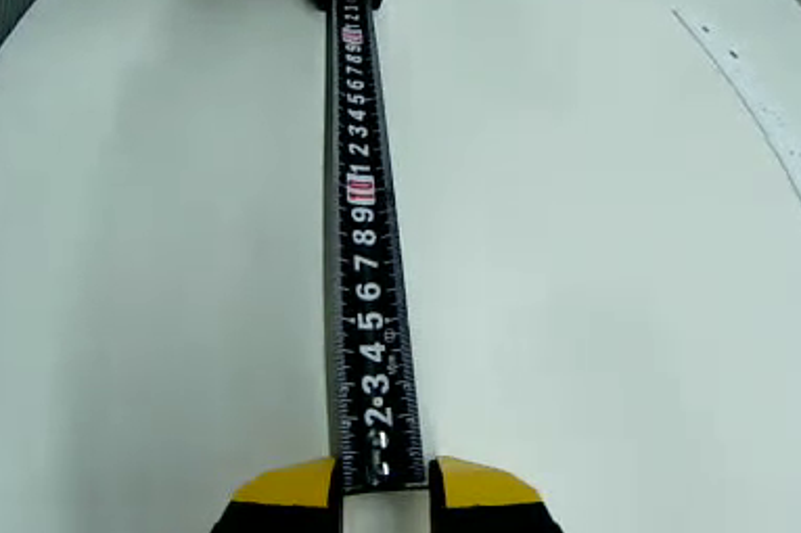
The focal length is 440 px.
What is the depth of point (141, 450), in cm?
12.3
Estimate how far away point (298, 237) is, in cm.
16.3
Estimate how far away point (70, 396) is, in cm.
12.7
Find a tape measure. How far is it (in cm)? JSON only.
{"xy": [373, 389], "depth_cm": 12.5}
